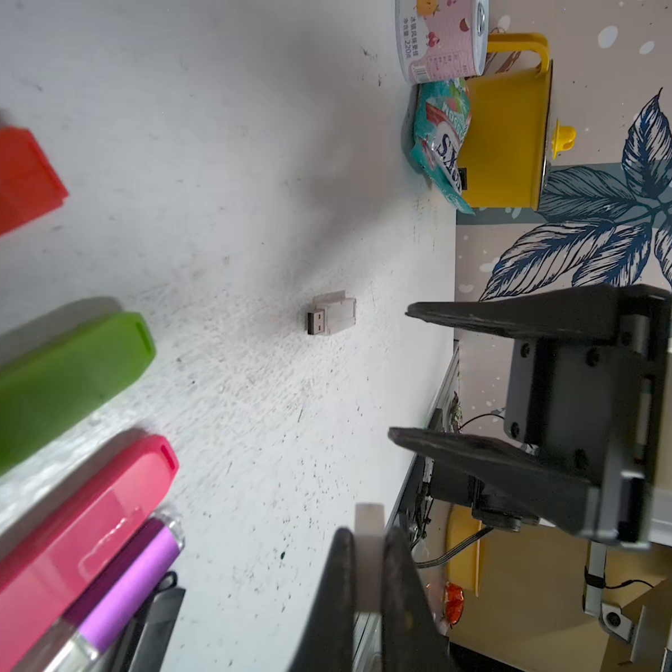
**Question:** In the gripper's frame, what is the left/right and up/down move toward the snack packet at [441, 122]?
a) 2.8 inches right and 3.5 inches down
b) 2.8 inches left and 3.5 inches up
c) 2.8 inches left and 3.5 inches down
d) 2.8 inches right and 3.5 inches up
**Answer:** d

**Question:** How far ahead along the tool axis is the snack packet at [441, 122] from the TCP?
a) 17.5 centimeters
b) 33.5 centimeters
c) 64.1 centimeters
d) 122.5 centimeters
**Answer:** b

